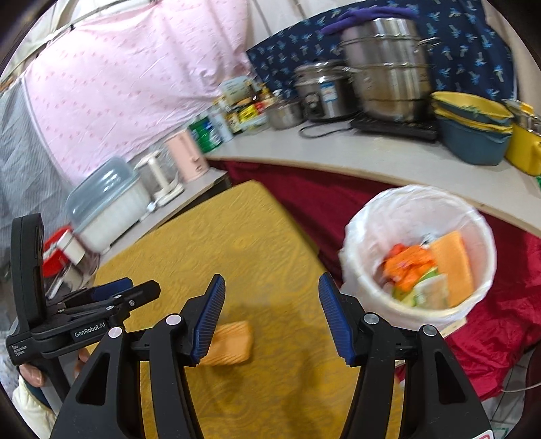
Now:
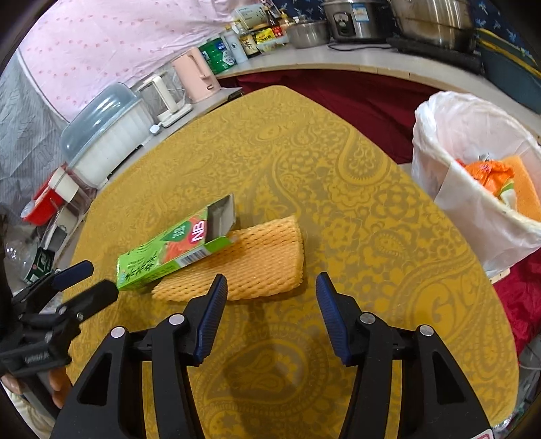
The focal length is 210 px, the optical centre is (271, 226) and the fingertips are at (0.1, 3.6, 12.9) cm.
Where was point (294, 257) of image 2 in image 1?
[245, 343]
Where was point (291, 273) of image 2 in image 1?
[242, 353]
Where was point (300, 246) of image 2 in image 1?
[250, 337]
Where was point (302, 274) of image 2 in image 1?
[249, 353]
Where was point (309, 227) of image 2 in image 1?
[256, 326]
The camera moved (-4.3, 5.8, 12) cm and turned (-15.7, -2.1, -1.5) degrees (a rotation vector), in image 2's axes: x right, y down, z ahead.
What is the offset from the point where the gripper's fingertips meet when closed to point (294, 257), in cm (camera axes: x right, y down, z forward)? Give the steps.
Match in image 1: (245, 343)
Lens distortion: too large to triangulate
Depth by eye ≈ 14.5 cm
Right of the camera = (x - centre x) * depth / focal length = (294 - 271) * 14.5 / 210 = 1.6 cm
Down from the camera = (y - centre y) * depth / focal length = (257 - 226) * 14.5 / 210 = 2.1 cm
From the fingertips = (right, down, depth) - fingertips = (1.6, 2.1, 14.5) - (0.1, 3.6, 12.9) = (1.5, -1.5, 1.6) cm
If I closed now, would that point be between the fingertips? no
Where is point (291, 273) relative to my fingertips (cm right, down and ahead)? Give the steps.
Match in image 1: (242, 353)
Lens distortion: too large to triangulate
Depth by eye ≈ 13.9 cm
Right of the camera = (x - centre x) * depth / focal length = (291 - 271) * 13.9 / 210 = 1.3 cm
Down from the camera = (y - centre y) * depth / focal length = (273 - 226) * 13.9 / 210 = 3.1 cm
From the fingertips = (right, down, depth) - fingertips = (1.3, 3.1, 13.9) - (0.1, 3.6, 12.9) = (1.2, -0.5, 1.0) cm
If I closed now, would that point be between the fingertips? maybe
